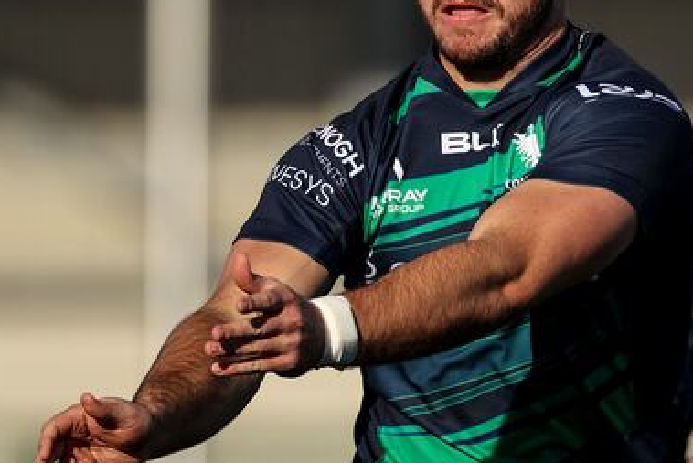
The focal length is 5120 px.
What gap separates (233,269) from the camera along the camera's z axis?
8.93 metres

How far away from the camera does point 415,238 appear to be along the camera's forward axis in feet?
31.0

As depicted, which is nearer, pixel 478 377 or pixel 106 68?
pixel 478 377

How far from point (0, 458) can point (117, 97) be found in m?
5.21

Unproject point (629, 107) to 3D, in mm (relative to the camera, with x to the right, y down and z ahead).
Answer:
(513, -225, 9266)

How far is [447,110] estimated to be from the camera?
31.6 feet

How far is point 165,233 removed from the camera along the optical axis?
32.7 m

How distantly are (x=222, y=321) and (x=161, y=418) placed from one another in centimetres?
46

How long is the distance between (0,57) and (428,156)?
1310 inches

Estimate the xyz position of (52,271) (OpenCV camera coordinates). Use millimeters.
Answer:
(-2439, 334, 42530)

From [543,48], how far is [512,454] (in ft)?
2.69

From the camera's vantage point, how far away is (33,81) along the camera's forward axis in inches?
1675

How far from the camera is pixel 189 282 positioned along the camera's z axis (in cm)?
3140

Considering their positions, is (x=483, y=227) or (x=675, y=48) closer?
(x=483, y=227)

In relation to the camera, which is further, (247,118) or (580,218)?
(247,118)

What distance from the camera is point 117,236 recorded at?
4239 centimetres

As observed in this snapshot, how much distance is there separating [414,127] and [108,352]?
108 feet

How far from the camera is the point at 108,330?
4245 cm

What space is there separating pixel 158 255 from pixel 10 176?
11.0m

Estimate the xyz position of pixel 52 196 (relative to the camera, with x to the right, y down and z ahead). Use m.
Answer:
(-2.44, -0.29, 42.63)

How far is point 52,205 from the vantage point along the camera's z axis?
42.6 meters
